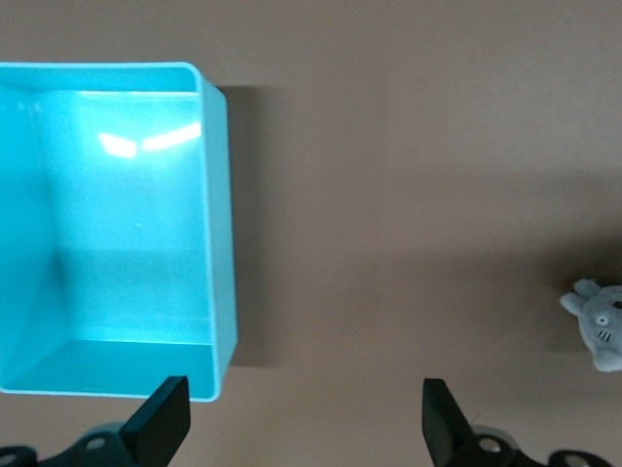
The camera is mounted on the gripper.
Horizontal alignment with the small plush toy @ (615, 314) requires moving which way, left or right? Pretty sure it's right.
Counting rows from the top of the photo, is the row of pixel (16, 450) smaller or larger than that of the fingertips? The row number is larger for pixel (16, 450).
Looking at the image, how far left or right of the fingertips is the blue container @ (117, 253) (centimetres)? Roughly 24.7 cm left.
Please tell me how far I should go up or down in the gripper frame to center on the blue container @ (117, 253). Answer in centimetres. Shift 3.1 cm up.
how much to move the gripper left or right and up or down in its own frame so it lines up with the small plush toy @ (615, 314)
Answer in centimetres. Go 30.8 cm right and 2.7 cm down.
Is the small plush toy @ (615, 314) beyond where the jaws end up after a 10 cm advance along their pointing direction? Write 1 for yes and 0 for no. 1
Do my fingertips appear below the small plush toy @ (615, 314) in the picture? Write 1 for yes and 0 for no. 1.
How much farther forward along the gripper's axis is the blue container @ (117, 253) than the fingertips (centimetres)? Something like 31.3 cm.
